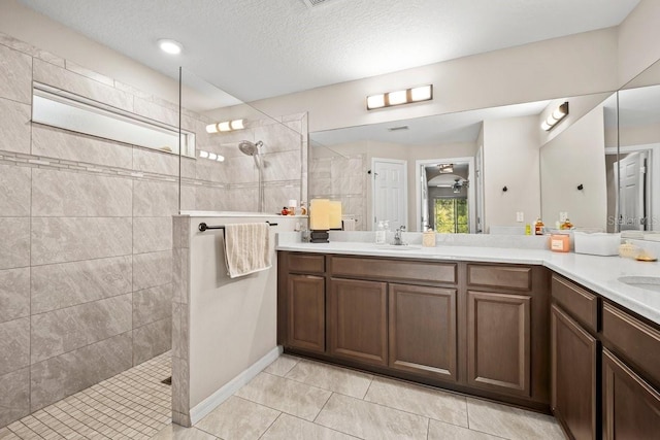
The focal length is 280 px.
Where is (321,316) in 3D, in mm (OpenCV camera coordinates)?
(-67, 742, 2174)

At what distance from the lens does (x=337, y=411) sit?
1658 mm

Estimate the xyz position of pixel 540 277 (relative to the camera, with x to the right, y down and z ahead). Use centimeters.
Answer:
(118, 32, 159)

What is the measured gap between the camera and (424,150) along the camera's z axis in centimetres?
246

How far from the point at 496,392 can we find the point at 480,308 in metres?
0.49

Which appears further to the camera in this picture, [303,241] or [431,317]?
[303,241]

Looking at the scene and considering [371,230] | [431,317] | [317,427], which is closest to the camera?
[317,427]

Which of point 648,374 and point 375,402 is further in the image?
point 375,402

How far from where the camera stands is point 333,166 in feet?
9.15

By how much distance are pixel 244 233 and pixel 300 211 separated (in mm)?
961

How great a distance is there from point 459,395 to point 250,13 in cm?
282

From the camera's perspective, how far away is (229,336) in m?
1.86

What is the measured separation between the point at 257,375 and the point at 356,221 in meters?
1.50

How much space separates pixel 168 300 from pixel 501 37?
11.4ft

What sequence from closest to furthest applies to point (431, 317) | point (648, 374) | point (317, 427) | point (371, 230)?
point (648, 374) < point (317, 427) < point (431, 317) < point (371, 230)

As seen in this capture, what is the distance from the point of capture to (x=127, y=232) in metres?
2.30

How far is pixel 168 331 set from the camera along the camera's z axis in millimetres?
2588

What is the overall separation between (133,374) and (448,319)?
2364mm

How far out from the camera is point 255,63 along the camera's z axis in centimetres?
247

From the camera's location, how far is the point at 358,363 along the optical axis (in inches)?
81.8

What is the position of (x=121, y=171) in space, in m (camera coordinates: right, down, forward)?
(-1.67, -0.39, 2.27)

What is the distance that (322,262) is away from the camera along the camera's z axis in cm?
218

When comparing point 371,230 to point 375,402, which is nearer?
point 375,402
